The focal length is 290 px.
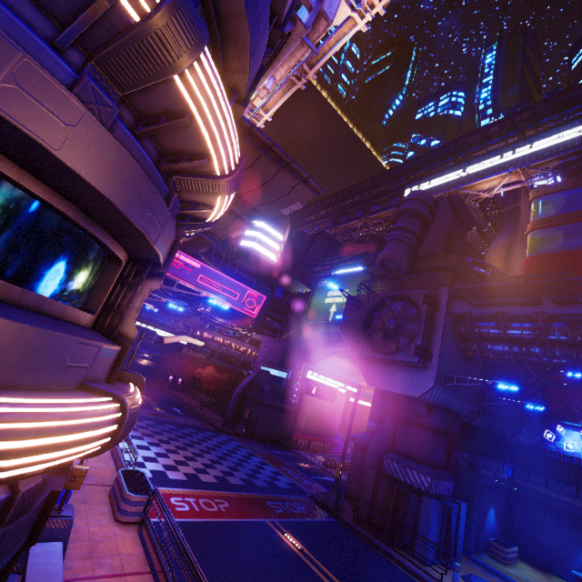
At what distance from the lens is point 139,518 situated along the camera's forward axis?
382 inches

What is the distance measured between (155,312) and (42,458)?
1936 inches

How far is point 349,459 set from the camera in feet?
120

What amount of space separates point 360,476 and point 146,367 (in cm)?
3836

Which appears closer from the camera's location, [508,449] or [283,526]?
[283,526]

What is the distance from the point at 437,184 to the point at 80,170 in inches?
2025

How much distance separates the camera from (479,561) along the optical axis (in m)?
16.0

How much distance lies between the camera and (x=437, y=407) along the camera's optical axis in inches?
652

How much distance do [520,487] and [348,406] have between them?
5639 centimetres

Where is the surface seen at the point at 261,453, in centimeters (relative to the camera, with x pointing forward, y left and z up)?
(2538, 258, -1415)

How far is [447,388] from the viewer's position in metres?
15.6

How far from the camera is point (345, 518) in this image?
635 inches

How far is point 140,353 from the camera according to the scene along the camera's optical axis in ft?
150

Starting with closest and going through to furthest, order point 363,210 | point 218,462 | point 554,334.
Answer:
1. point 554,334
2. point 218,462
3. point 363,210

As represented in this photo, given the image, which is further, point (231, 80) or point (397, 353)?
point (397, 353)

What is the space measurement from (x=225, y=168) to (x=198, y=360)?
164ft

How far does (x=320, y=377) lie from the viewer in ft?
57.1

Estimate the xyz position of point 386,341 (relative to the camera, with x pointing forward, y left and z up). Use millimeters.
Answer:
(17125, -5646, -2970)

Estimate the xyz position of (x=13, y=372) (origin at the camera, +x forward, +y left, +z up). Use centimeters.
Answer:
(304, 291, -85)

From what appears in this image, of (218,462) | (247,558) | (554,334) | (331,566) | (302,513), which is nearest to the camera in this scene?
(247,558)

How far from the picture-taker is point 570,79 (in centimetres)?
7325

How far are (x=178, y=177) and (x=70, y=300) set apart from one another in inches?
105

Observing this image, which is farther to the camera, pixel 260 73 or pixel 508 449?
pixel 508 449
